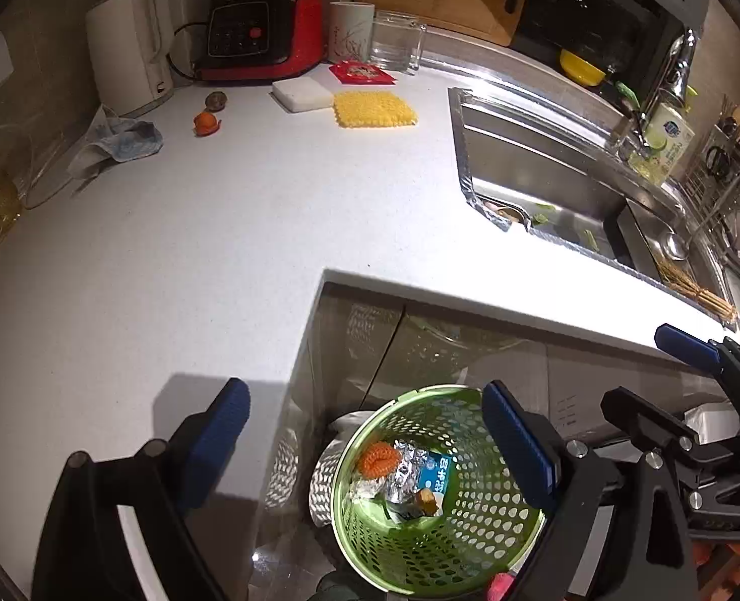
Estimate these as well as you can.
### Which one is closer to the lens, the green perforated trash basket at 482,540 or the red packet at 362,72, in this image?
The green perforated trash basket.

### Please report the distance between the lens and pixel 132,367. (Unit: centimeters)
16.5 cm.

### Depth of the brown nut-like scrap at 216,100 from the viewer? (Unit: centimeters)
33.1 cm.

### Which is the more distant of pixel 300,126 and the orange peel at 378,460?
The orange peel at 378,460.

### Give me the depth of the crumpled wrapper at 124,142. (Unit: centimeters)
27.4 cm.

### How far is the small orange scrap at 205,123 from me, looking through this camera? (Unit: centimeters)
30.1 cm.

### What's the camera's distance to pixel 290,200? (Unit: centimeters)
25.8 cm.

